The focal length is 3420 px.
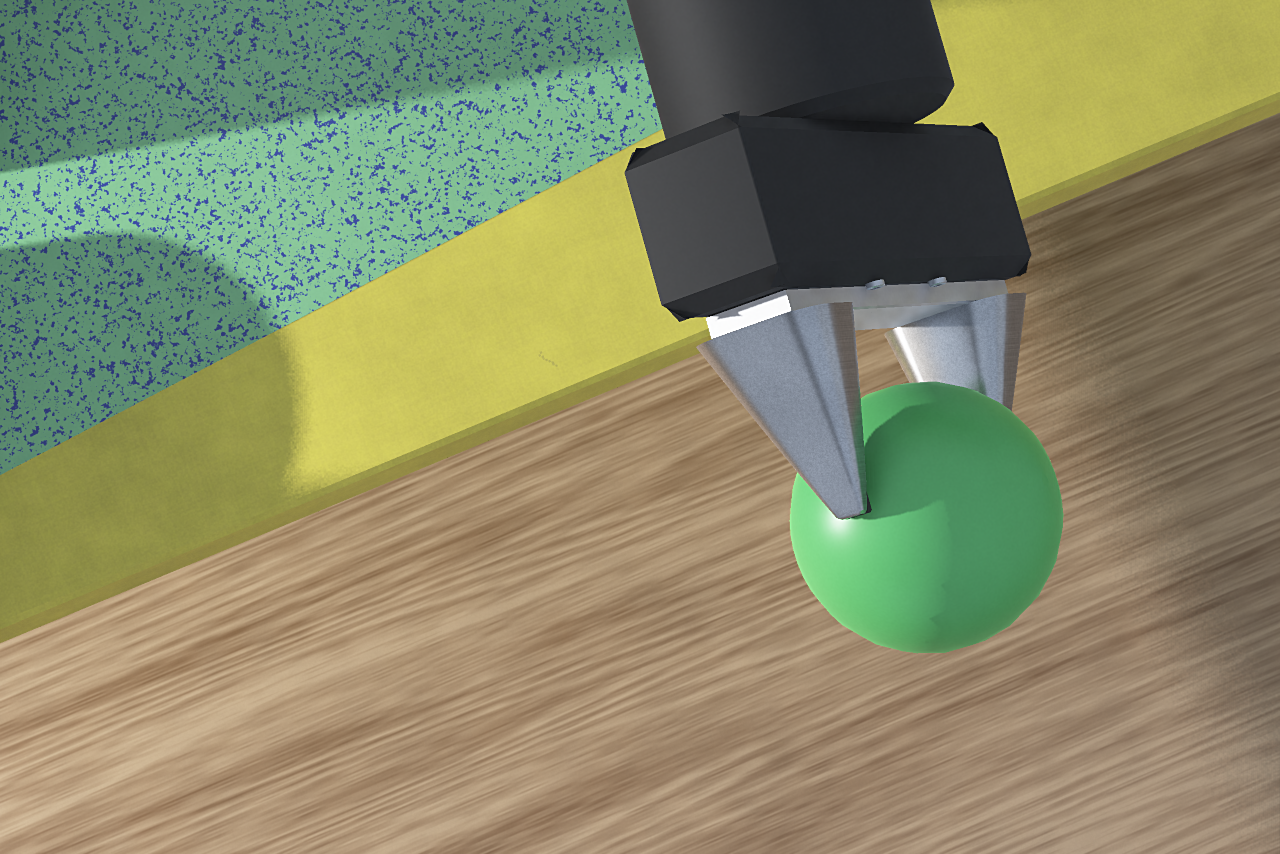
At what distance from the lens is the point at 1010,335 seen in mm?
876

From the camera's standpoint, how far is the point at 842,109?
2.700ft

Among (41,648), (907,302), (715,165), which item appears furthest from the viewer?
(41,648)

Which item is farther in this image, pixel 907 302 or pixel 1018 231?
pixel 1018 231

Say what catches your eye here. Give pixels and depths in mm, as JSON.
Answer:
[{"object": "ball", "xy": [935, 522], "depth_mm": 808}]

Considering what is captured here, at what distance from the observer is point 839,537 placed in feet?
2.681

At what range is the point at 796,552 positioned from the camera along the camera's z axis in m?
0.838

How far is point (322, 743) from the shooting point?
5.755 feet

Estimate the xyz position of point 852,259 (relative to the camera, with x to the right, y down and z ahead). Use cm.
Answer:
(5.0, -4.0, 81.0)

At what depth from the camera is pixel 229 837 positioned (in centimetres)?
174.5

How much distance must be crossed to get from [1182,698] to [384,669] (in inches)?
16.21

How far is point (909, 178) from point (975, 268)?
0.120ft

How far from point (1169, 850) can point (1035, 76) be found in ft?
2.320

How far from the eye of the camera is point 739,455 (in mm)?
1784

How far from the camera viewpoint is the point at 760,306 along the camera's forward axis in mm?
793

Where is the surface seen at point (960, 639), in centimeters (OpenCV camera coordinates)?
(7.7, 5.1, 82.6)

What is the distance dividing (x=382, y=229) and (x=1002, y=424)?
14.16 inches

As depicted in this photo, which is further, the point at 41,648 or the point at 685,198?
the point at 41,648
